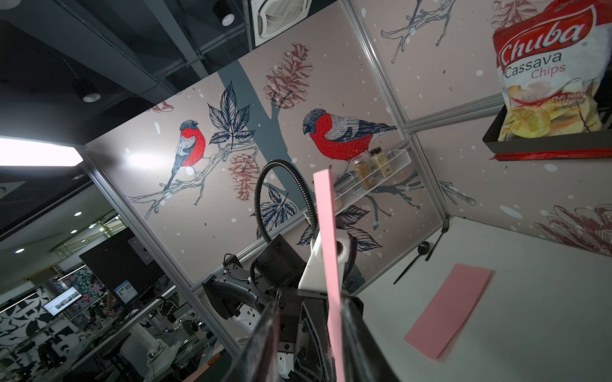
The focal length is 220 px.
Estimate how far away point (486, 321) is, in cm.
52.9
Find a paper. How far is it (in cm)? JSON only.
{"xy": [430, 335], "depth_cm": 57.2}
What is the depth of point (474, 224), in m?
0.81
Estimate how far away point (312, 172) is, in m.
0.85
